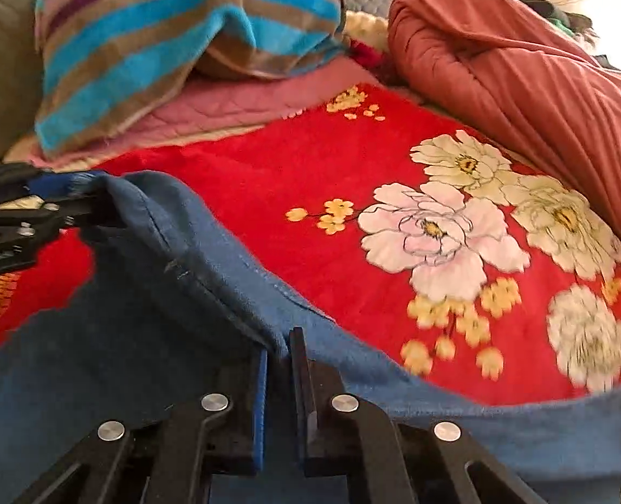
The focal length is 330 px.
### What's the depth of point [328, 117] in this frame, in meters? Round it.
0.48 meters

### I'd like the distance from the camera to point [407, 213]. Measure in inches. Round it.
12 inches

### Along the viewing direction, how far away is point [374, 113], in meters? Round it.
0.49 meters

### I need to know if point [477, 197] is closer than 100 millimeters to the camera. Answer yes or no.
No

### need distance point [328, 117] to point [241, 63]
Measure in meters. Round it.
0.16 meters

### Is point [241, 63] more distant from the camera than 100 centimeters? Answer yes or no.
No

